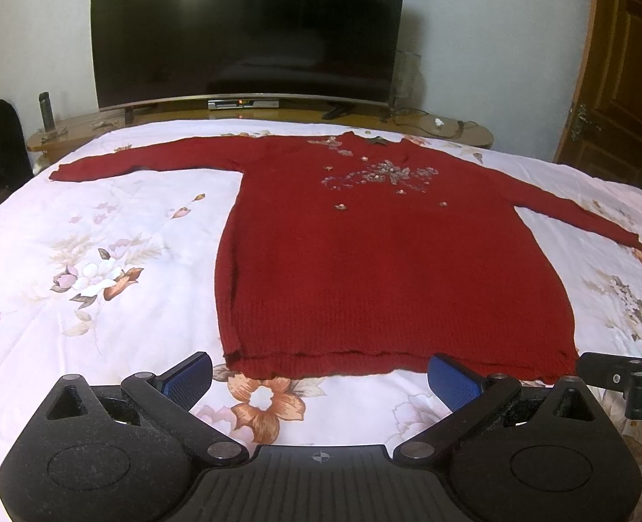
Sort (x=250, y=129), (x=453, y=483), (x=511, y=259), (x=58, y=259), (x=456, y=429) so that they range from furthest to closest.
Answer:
(x=250, y=129) → (x=511, y=259) → (x=58, y=259) → (x=456, y=429) → (x=453, y=483)

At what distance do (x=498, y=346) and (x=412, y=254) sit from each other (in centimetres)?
14.3

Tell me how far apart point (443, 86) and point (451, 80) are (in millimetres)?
52

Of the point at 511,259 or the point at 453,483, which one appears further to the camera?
the point at 511,259

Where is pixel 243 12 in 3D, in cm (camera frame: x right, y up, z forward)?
(-27.2, 87.3, 89.2)

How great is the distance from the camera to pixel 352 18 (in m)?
0.910

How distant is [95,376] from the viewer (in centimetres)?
21.2

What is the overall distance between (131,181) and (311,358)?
0.426 metres

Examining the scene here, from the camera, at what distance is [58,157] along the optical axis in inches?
42.28

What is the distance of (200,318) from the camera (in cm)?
27.7

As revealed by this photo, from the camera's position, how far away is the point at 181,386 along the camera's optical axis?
0.111m

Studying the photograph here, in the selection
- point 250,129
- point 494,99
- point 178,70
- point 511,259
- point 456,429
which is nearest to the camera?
point 456,429

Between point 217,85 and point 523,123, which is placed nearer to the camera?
point 217,85

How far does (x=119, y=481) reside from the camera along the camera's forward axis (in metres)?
0.043

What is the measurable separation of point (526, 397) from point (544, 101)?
1.788 metres

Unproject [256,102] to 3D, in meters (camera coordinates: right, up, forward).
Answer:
(-0.243, 0.599, 1.134)

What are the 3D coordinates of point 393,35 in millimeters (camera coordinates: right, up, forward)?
(247, 791, 943)

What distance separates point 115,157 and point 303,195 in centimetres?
39.0

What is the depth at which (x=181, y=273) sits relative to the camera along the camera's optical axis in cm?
32.0

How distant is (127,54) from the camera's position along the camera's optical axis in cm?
94.9

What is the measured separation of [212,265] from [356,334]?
0.166 m

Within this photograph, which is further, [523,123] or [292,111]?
[523,123]

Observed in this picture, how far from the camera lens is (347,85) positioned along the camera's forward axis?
1.081 meters
